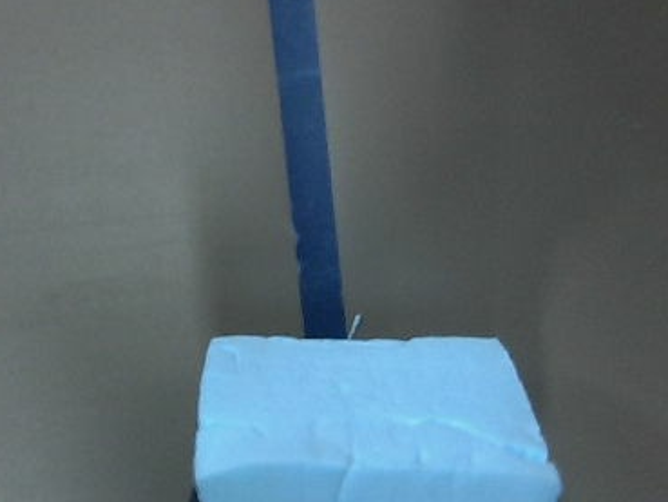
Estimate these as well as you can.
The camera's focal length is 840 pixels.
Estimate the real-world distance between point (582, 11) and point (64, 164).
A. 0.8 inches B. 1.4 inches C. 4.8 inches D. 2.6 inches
C
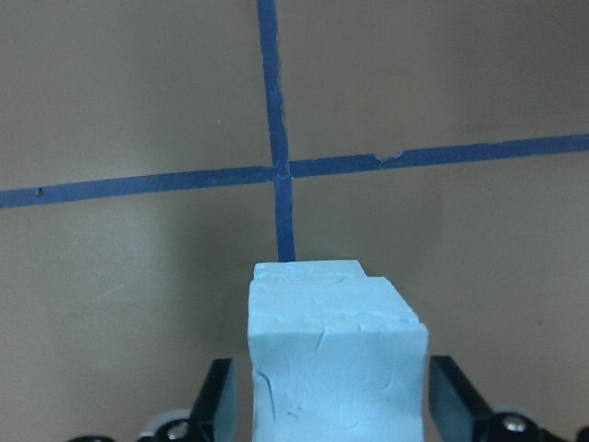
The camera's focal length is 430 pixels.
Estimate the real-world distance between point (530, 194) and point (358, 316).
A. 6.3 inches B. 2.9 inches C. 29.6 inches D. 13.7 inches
A
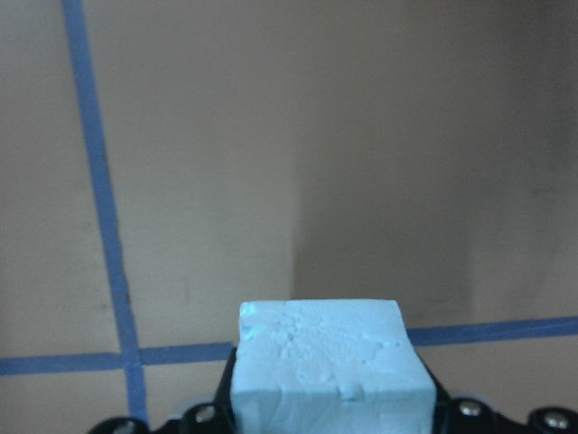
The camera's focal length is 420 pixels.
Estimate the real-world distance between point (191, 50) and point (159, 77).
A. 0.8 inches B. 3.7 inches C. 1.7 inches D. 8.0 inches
A
